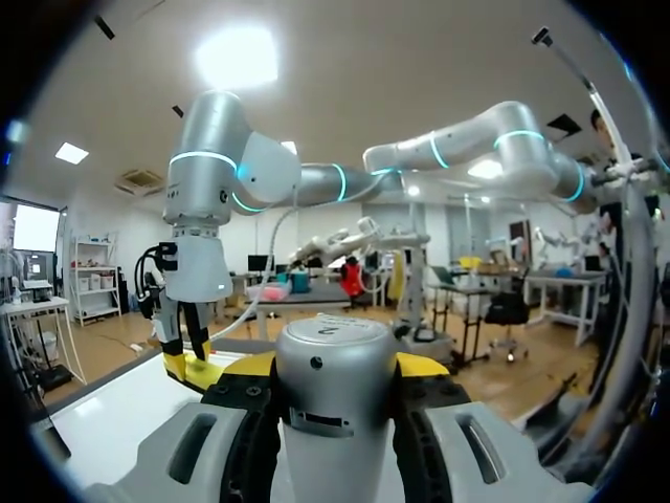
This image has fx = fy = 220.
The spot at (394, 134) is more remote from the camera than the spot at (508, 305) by 0.8 meters.
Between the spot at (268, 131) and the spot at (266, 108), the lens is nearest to the spot at (266, 108).
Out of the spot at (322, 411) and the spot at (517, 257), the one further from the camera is the spot at (517, 257).
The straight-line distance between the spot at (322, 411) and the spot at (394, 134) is 3.1 meters.
